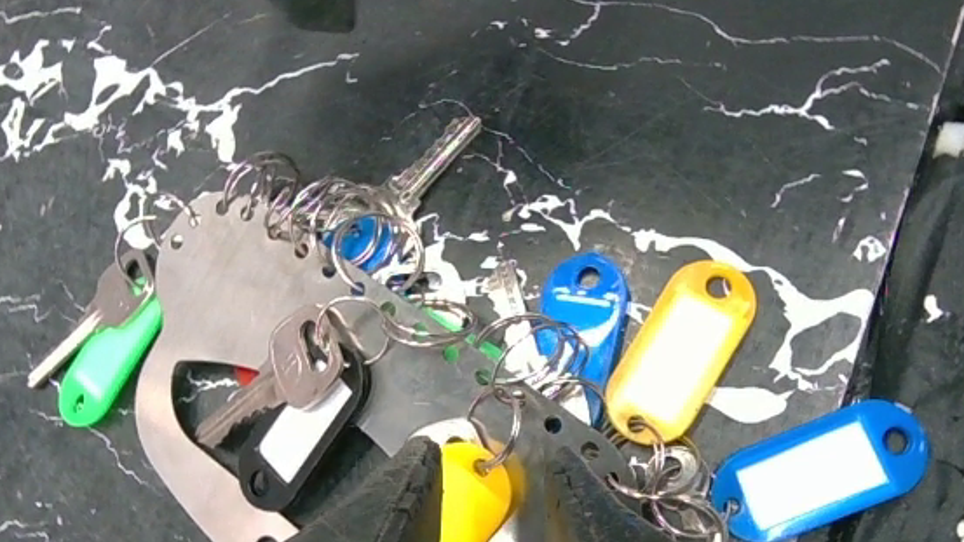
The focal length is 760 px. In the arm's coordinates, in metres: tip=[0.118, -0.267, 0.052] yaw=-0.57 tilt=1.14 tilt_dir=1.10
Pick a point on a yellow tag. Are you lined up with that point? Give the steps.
Yellow tag: at (672, 365)
Where the gripper would land if lowered straight down: (513, 467)
Error right in the image ≈ 0.037 m
Error up in the image ≈ 0.025 m
Image right, in the arm's axes = (cos(yaw), sin(yaw)) = (cos(-0.57), sin(-0.57)) = (0.842, -0.540)
Image up, in the arm's axes = (-sin(yaw), cos(yaw)) = (0.540, 0.842)
Move = error right × image right + error up × image up = 0.037 × (0.842, -0.540) + 0.025 × (0.540, 0.842) = (0.045, 0.001) m
New position = tip + move = (0.118, -0.267) + (0.045, 0.001) = (0.163, -0.266) m
Distance to move = √(0.045² + 0.001²) = 0.045 m
Lined up (within 0.02 m)? 0.045 ≥ 0.02, so no
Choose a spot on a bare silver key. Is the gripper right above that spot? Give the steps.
Bare silver key: at (117, 300)
Where the gripper would land if lowered straight down: (513, 467)
Error right in the image ≈ -0.121 m
Error up in the image ≈ 0.054 m
Image right, in the arm's axes = (cos(yaw), sin(yaw)) = (cos(-0.57), sin(-0.57)) = (0.842, -0.540)
Image up, in the arm's axes = (-sin(yaw), cos(yaw)) = (0.540, 0.842)
Move = error right × image right + error up × image up = -0.121 × (0.842, -0.540) + 0.054 × (0.540, 0.842) = (-0.073, 0.111) m
New position = tip + move = (0.118, -0.267) + (-0.073, 0.111) = (0.045, -0.156) m
Distance to move = √((-0.073)² + 0.111²) = 0.133 m
Lined up (within 0.02 m)? 0.133 ≥ 0.02, so no
